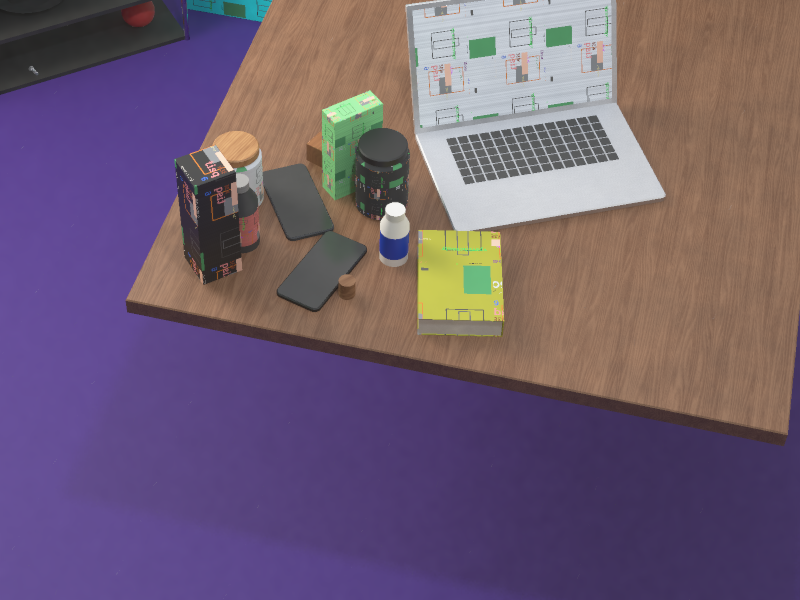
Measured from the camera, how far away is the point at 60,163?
11.713ft

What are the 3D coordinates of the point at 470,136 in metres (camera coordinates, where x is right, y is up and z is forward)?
(0.117, 0.270, 2.623)

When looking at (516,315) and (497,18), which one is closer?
(516,315)

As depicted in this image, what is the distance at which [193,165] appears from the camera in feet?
7.469

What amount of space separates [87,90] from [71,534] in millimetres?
1253

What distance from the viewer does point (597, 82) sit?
2.668 m

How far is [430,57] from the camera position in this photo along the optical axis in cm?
257.5

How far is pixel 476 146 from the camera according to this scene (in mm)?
2607

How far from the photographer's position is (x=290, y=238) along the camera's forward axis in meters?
2.461

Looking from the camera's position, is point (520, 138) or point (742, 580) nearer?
point (520, 138)

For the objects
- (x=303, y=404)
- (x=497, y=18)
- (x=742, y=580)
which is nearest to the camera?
(x=497, y=18)

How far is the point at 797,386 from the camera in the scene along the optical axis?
319.1 centimetres

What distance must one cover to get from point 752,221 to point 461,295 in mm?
515

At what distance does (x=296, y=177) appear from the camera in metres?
2.552

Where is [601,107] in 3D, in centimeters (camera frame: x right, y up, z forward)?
(34.1, 32.6, 268.4)

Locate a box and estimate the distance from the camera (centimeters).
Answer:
(345, 140), 244.9 centimeters

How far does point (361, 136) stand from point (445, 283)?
0.888ft

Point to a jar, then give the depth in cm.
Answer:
(381,171), 241.8 cm

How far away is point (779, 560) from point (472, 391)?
2.209 feet
